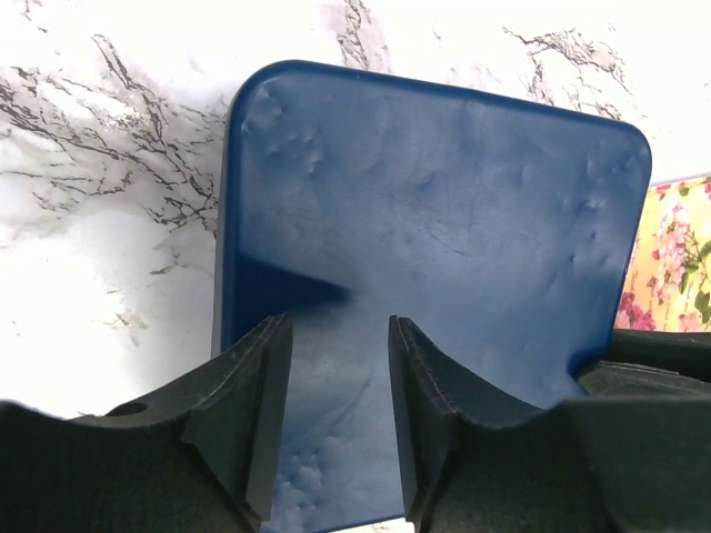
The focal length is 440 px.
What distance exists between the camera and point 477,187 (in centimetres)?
16.8

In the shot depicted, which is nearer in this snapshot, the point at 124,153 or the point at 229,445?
the point at 229,445

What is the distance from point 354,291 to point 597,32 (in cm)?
22.3

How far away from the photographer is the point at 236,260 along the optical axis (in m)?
0.14

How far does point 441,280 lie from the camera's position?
177 millimetres

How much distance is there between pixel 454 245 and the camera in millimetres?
174

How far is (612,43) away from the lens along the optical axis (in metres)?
0.26

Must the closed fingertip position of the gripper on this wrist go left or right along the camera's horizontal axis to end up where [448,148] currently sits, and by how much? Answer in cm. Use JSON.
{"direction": "right", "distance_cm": 3.9}

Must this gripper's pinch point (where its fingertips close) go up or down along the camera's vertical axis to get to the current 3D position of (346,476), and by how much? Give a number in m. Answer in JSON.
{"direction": "down", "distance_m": 0.067}

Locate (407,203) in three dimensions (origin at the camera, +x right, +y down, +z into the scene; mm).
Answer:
(17, -25, 158)

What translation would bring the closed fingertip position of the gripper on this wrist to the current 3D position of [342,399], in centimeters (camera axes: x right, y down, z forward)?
(0.0, 3.1, 2.1)

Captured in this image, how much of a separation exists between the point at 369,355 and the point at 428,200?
0.06 m

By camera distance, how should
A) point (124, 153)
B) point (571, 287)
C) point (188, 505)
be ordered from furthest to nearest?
point (571, 287) > point (124, 153) > point (188, 505)

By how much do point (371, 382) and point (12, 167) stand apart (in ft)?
0.53

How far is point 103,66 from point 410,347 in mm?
159

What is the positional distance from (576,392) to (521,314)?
57 mm

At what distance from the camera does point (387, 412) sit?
0.18 metres

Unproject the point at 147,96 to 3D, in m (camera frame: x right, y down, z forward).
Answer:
(-0.086, -0.071, 0.175)

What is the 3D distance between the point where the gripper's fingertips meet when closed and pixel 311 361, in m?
0.02

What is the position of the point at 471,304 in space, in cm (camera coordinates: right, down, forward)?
(4.8, 1.4, 18.5)

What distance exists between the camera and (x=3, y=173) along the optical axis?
0.16 metres

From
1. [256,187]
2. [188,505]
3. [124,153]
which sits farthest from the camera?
[124,153]

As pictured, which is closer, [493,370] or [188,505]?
[188,505]

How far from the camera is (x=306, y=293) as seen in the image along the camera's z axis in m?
0.15

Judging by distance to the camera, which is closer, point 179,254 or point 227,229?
point 227,229

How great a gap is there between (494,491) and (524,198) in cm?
15.1

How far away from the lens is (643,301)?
32.6cm
